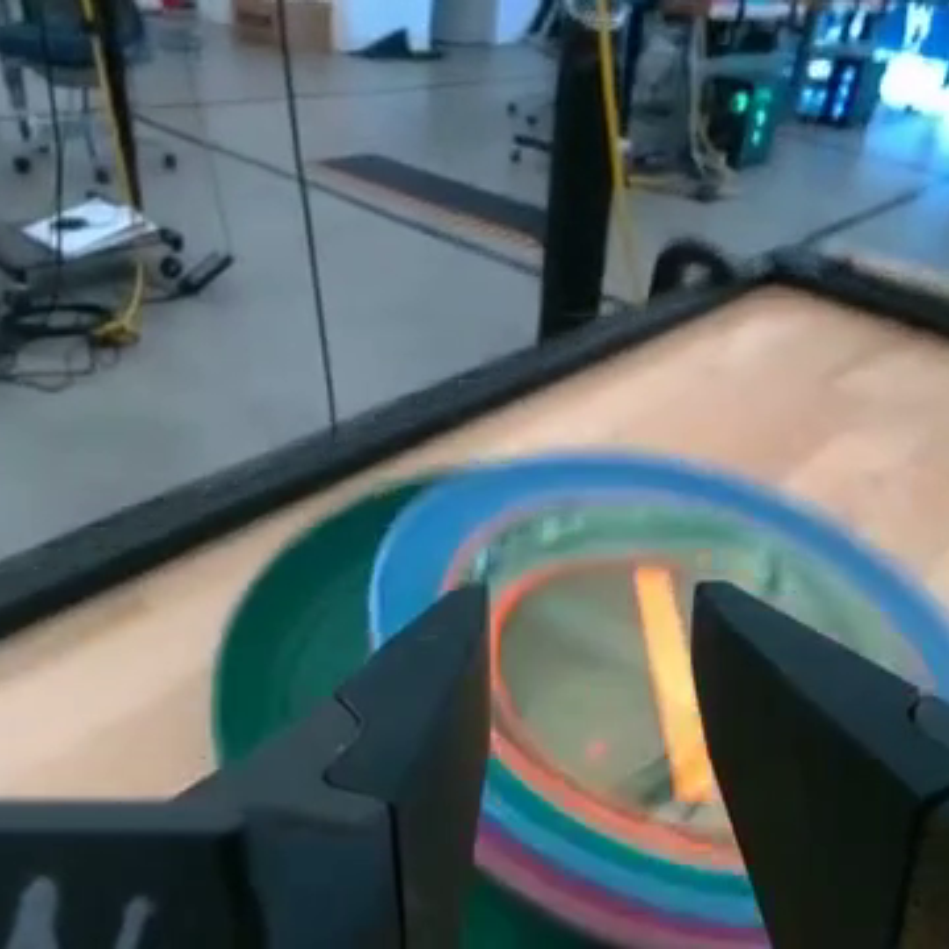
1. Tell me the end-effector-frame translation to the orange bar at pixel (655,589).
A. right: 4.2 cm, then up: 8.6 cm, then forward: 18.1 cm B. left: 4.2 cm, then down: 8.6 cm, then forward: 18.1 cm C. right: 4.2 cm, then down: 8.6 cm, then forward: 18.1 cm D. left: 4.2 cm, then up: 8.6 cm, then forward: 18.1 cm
C
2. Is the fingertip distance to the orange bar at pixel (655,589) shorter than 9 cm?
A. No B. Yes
A
